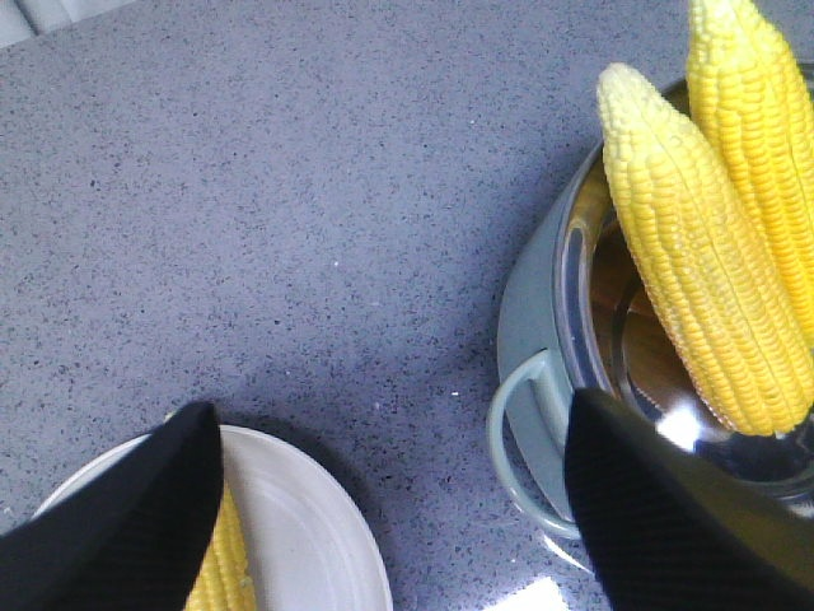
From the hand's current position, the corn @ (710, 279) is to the right.
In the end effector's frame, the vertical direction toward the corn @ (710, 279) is down.
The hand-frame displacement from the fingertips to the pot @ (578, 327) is 7.3 centimeters to the right, 3.5 centimeters down and 11.8 centimeters forward.
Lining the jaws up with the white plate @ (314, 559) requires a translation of 3.9 centimeters to the left and 18.8 centimeters down.
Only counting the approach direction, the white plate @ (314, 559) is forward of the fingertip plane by 15.6 centimeters.
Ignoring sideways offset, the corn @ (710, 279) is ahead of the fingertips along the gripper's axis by 13.6 centimeters.
